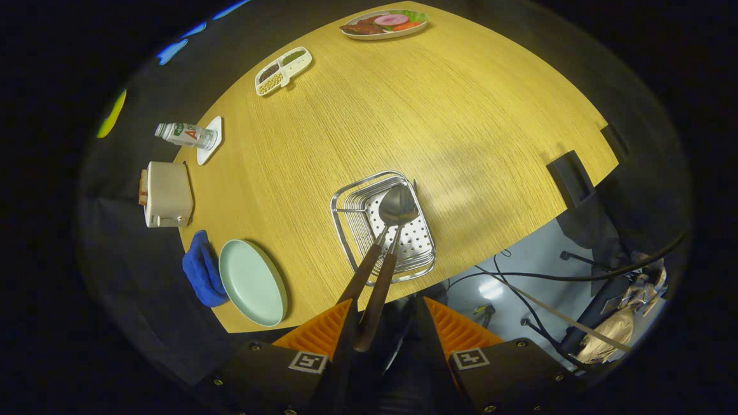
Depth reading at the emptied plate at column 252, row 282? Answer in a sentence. Relative to the camera, the emptied plate at column 252, row 282 sits at a depth of 0.353 metres.
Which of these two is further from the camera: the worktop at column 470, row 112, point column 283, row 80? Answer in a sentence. Ranking the worktop at column 470, row 112 and point column 283, row 80 by depth, the farther comes out as point column 283, row 80.
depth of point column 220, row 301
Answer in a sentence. Measured from the camera, point column 220, row 301 is 0.360 metres away.
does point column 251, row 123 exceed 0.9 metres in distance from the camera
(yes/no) No
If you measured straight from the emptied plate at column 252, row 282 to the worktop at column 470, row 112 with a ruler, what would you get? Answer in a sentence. The estimated distance from the worktop at column 470, row 112 to the emptied plate at column 252, row 282 is 0.520 metres.
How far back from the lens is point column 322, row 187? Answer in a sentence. Point column 322, row 187 is at a depth of 0.314 metres.
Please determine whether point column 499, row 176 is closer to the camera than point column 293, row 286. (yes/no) Yes
